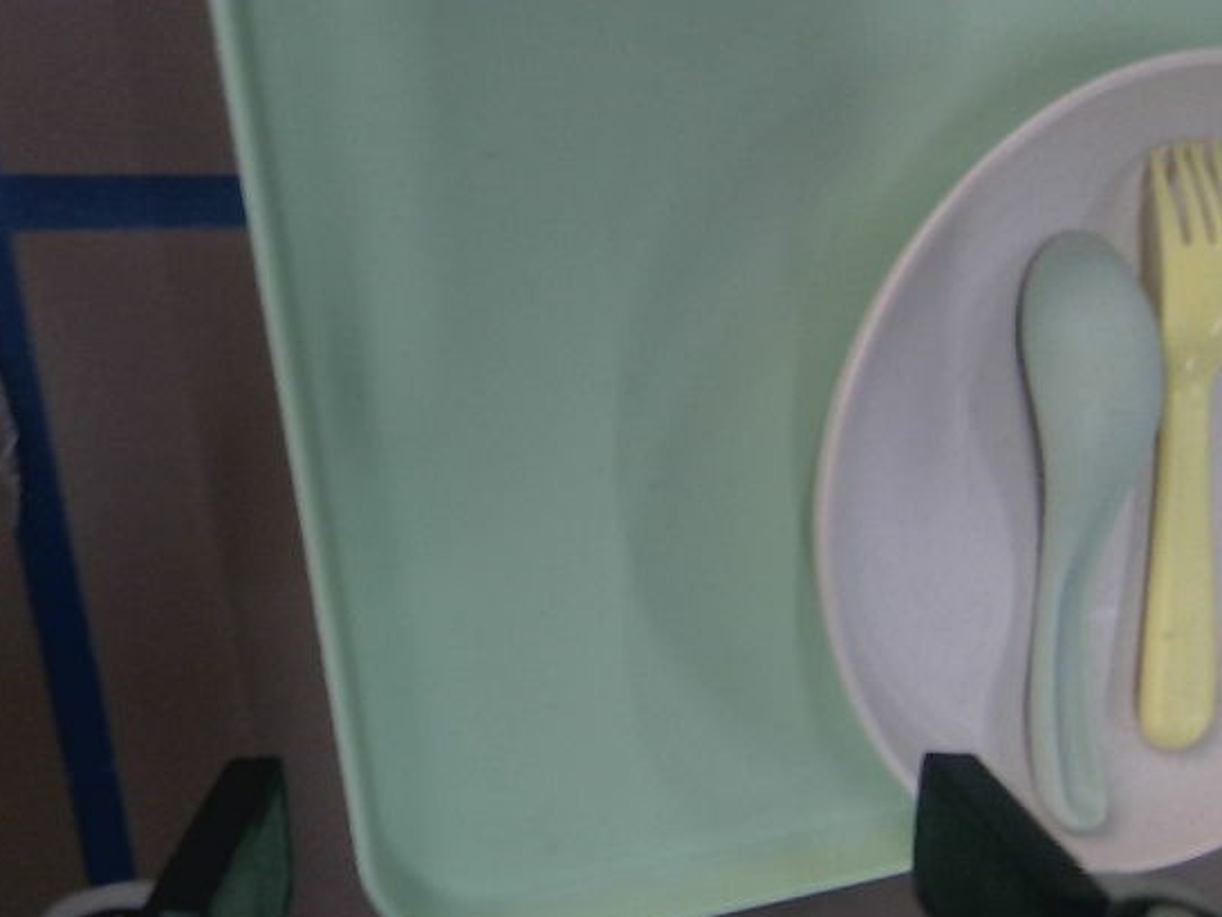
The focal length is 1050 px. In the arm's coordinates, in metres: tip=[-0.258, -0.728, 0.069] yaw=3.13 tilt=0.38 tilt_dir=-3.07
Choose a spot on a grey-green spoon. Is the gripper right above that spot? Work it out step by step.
Grey-green spoon: at (1090, 346)
Spot straight below the gripper: (461, 662)
Gap right in the image ~ 0.141 m
Gap up in the image ~ 0.065 m
Image right, in the arm's axes = (cos(yaw), sin(yaw)) = (cos(3.13), sin(3.13)) = (-1.000, 0.012)
Image up, in the arm's axes = (-sin(yaw), cos(yaw)) = (-0.012, -1.000)
Move = gap right * image right + gap up * image up = 0.141 * (-1.000, 0.012) + 0.065 * (-0.012, -1.000) = (-0.142, -0.063) m
Target = tip + move = (-0.258, -0.728) + (-0.142, -0.063) = (-0.400, -0.791) m
Distance to move = sqrt((-0.142)**2 + (-0.063)**2) = 0.155 m
Lined up (within 0.02 m)? 0.155 >= 0.02, so no
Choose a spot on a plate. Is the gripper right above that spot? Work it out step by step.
Plate: at (924, 494)
Spot straight below the gripper: (461, 662)
Gap right in the image ~ 0.112 m
Gap up in the image ~ 0.031 m
Image right, in the arm's axes = (cos(yaw), sin(yaw)) = (cos(3.13), sin(3.13)) = (-1.000, 0.012)
Image up, in the arm's axes = (-sin(yaw), cos(yaw)) = (-0.012, -1.000)
Move = gap right * image right + gap up * image up = 0.112 * (-1.000, 0.012) + 0.031 * (-0.012, -1.000) = (-0.112, -0.030) m
Target = tip + move = (-0.258, -0.728) + (-0.112, -0.030) = (-0.370, -0.758) m
Distance to move = sqrt((-0.112)**2 + (-0.030)**2) = 0.116 m
Lined up (within 0.02 m)? 0.116 >= 0.02, so no
